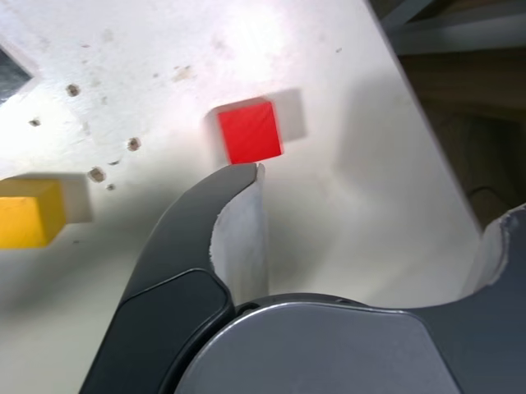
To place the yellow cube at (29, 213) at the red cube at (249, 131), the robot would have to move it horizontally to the right in the image.
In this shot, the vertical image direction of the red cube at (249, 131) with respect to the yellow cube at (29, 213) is up.
